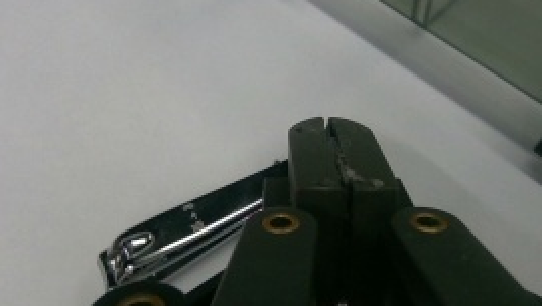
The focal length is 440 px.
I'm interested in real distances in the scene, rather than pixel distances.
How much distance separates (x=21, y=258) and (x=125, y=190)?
31 millimetres

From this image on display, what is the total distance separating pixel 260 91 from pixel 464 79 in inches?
2.18

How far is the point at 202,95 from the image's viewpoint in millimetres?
127

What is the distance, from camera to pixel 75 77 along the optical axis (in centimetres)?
13.8

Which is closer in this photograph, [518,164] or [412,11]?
[518,164]

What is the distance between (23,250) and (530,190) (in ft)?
0.415

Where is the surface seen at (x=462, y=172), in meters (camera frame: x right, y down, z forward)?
(0.047, 0.005, 0.104)

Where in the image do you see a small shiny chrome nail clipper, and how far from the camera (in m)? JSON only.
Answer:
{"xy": [184, 226], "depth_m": 0.106}

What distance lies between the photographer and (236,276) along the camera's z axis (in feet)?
0.200

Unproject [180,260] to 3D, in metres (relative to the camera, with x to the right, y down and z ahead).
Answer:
(-0.021, 0.025, 0.104)

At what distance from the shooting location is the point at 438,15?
0.115 m

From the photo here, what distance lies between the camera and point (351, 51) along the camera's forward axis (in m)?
0.125

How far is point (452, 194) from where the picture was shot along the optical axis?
0.102 metres

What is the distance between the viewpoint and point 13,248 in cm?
11.5

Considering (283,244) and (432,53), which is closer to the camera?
(283,244)

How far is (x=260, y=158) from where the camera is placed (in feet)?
0.378

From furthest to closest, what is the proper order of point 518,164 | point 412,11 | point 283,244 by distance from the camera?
point 412,11 → point 518,164 → point 283,244

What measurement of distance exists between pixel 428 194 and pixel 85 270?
3.38 inches
